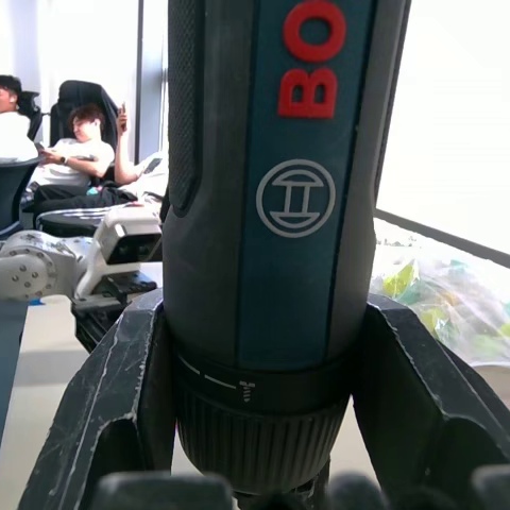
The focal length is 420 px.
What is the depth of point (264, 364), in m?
0.069
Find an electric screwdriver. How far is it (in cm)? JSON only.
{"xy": [283, 85], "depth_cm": 5.6}
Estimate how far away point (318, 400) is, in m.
0.074
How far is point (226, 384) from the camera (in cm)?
7.2
